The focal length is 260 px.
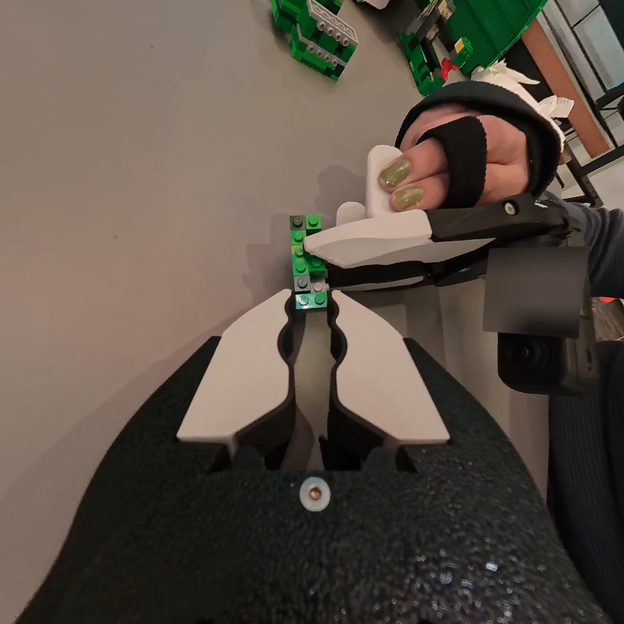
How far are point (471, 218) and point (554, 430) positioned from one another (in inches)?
11.19

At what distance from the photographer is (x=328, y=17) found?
0.209m

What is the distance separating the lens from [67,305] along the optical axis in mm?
101

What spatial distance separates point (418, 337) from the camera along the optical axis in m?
0.206

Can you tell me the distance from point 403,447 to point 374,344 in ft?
0.121

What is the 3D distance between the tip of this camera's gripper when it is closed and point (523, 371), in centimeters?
13.6

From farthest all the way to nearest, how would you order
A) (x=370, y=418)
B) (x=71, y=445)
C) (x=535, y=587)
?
(x=71, y=445) → (x=370, y=418) → (x=535, y=587)

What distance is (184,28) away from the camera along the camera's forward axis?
17.1cm

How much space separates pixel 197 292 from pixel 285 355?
6.1cm

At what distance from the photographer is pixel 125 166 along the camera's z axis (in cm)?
12.7

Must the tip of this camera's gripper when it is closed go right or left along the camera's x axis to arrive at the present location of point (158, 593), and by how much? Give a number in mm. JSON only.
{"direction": "left", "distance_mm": 23}

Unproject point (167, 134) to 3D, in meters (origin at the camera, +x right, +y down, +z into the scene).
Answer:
(-0.079, -0.097, 0.144)

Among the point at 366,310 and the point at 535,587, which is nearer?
the point at 535,587

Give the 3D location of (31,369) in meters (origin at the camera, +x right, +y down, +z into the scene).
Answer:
(-0.098, 0.020, 0.091)

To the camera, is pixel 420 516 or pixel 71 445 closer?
pixel 420 516

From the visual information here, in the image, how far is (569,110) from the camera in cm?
55.3

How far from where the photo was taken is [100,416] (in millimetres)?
97

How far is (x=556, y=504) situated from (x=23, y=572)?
36.2cm

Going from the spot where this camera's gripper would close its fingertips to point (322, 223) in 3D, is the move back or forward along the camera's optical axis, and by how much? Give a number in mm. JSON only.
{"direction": "forward", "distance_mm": 43}

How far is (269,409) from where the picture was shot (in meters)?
0.069

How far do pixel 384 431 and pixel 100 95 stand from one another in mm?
196

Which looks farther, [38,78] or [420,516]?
[38,78]

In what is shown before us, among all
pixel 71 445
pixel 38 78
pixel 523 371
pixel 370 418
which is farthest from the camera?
pixel 523 371

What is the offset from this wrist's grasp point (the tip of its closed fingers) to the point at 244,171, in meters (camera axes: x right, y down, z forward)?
(-0.042, -0.079, 0.020)

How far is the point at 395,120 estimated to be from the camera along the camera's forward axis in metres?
0.290

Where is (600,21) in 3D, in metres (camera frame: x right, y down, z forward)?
(2.684, -2.699, 2.434)

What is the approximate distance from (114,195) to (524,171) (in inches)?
8.37
